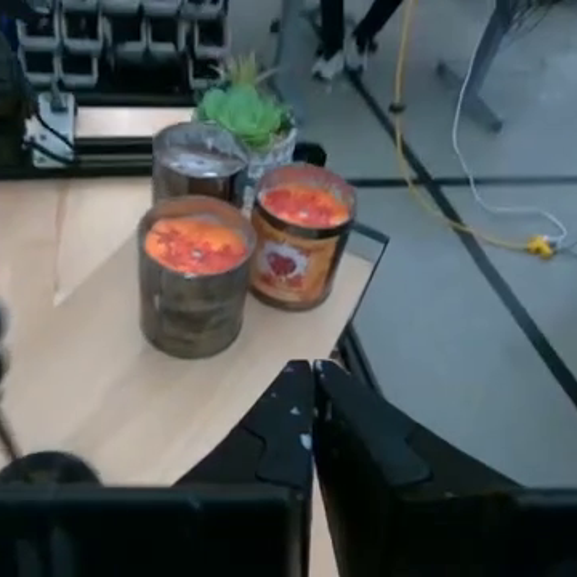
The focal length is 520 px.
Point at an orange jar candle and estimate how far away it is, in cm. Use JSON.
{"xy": [303, 217], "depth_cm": 38.7}
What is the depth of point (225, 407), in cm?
35.0
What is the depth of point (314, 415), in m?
0.085
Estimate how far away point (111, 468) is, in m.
0.312
